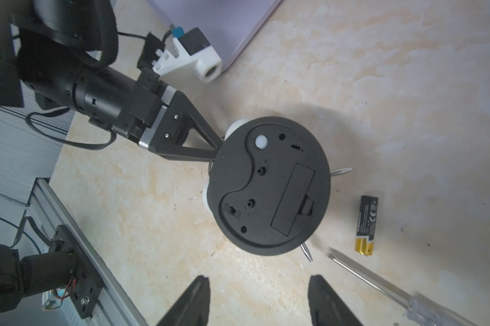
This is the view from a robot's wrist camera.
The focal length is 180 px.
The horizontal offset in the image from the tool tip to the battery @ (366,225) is 0.09 meters right.
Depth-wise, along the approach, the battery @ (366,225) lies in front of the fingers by 0.06 meters.
